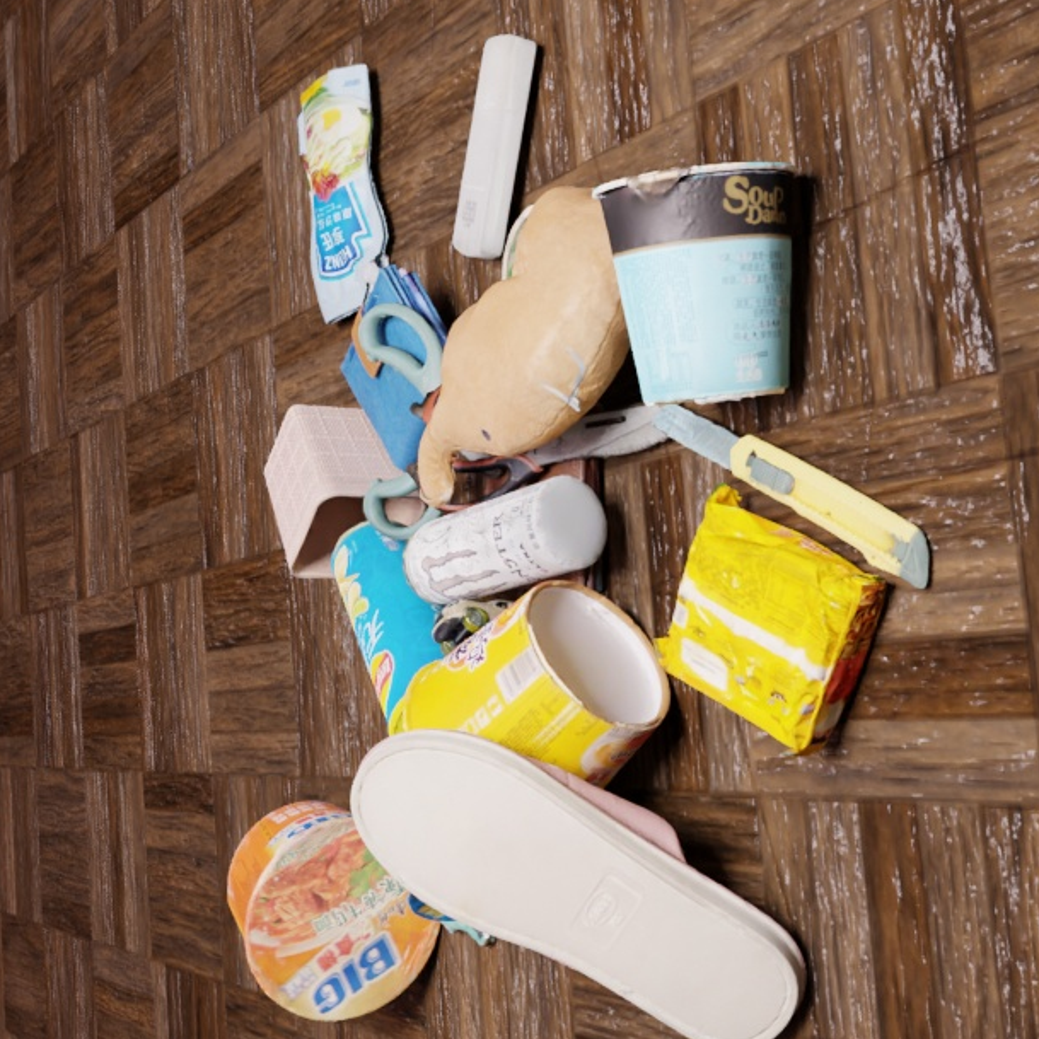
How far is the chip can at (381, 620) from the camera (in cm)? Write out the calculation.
Edges: (348, 529), (407, 691)
Real span across the line of sight ≈ 12.1 cm
Apparent span = sqrt((407 - 348)^2 + (691 - 529)^2) = 172 px
Focal length ≈ 1570 px
Distance = focal length * real span / apparent span = 1570 * 12.1 / 172 = 110.4 cm
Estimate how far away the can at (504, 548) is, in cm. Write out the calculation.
Edges: (403, 569), (604, 511)
Real span across the line of sight ≈ 13.2 cm
Apparent span = sqrt((604 - 403)^2 + (569 - 511)^2) = 209 px
Distance = focal length * real span / apparent span = 1570 * 13.2 / 209 = 99.2 cm
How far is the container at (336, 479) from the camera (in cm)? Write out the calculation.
Edges: (329, 406), (329, 579)
Real span across the line of sight ≈ 13.4 cm
Apparent span = 579 - 406 = 173 px
Distance = focal length * real span / apparent span = 1570 * 13.4 / 173 = 121.6 cm
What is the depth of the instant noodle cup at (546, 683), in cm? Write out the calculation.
Edges: (428, 663), (661, 722)
Real span across the line of sight ≈ 14.4 cm
Apparent span = sqrt((661 - 428)^2 + (722 - 663)^2) = 240 px
Distance = focal length * real span / apparent span = 1570 * 14.4 / 240 = 94.2 cm
